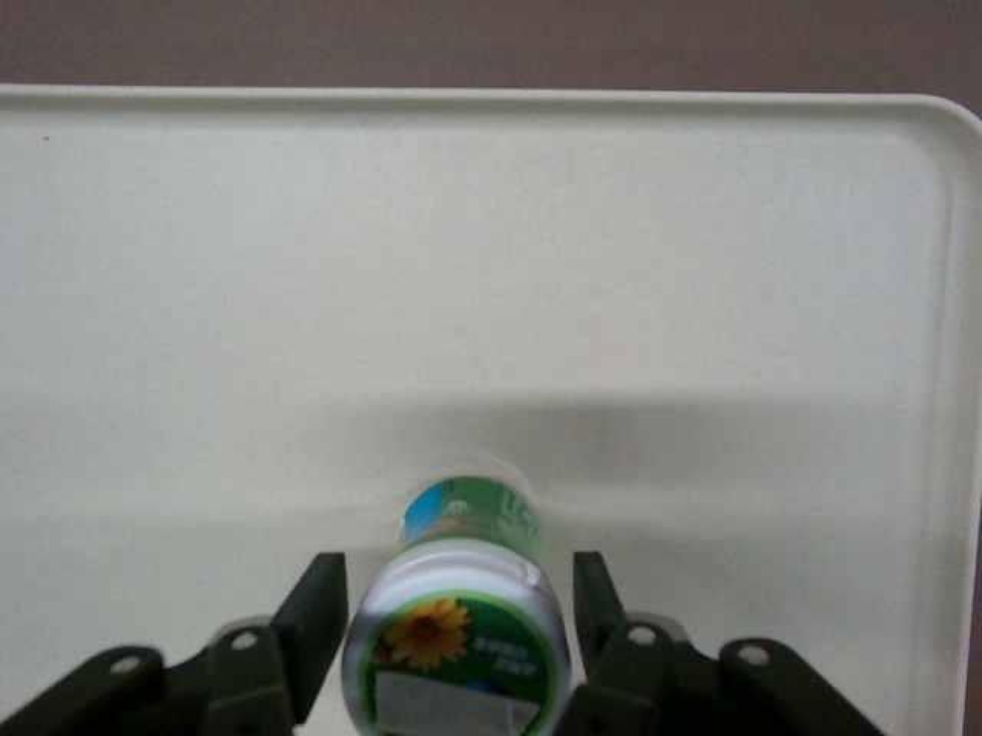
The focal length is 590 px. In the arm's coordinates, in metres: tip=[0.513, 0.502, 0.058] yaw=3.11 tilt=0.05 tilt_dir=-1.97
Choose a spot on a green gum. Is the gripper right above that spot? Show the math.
Green gum: pixel (456, 615)
Spot straight below the gripper: (461, 571)
Error right in the picture ≈ 0.000 m
Error up in the picture ≈ -0.001 m
Picture right, in the arm's axes = (cos(yaw), sin(yaw)) = (cos(3.11), sin(3.11)) = (-1.000, 0.032)
Picture up, in the arm's axes = (-sin(yaw), cos(yaw)) = (-0.032, -1.000)
Move = error right × picture right + error up × picture up = 0.000 × (-1.000, 0.032) + (-0.001) × (-0.032, -1.000) = (0.000, 0.001) m
New position = tip + move = (0.513, 0.502) + (0.000, 0.001) = (0.513, 0.503) m
Distance to move = √(0.000² + 0.001²) = 0.001 m
Lined up (within 0.02 m)? 0.001 < 0.02, so yes
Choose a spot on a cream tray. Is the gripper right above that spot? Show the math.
Cream tray: pixel (230, 307)
Spot straight below the gripper: (461, 571)
Error right in the picture ≈ -0.084 m
Error up in the picture ≈ 0.072 m
Picture right, in the arm's axes = (cos(yaw), sin(yaw)) = (cos(3.11), sin(3.11)) = (-1.000, 0.032)
Picture up, in the arm's axes = (-sin(yaw), cos(yaw)) = (-0.032, -1.000)
Move = error right × picture right + error up × picture up = -0.084 × (-1.000, 0.032) + 0.072 × (-0.032, -1.000) = (0.082, -0.075) m
New position = tip + move = (0.513, 0.502) + (0.082, -0.075) = (0.595, 0.427) m
Distance to move = √(0.082² + (-0.075)²) = 0.111 m
Lined up (within 0.02 m)? 0.111 ≥ 0.02, so no
